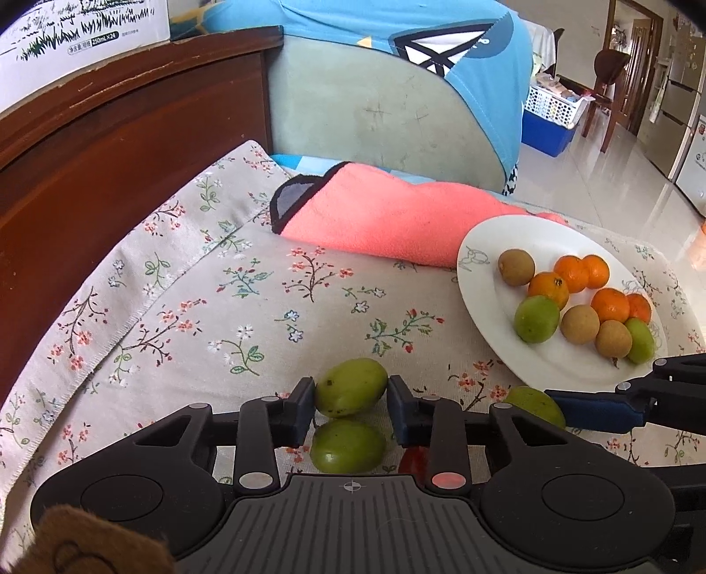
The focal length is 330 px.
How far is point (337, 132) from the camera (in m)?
0.381
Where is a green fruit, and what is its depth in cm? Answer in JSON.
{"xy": [350, 392], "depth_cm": 13.9}
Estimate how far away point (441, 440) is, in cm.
7.8
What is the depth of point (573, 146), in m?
1.583
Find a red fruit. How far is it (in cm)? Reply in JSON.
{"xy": [414, 459], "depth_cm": 13.9}
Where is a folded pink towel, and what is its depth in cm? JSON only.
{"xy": [384, 220], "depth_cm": 25.6}
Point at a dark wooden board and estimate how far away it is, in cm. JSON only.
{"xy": [110, 154], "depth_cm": 18.4}
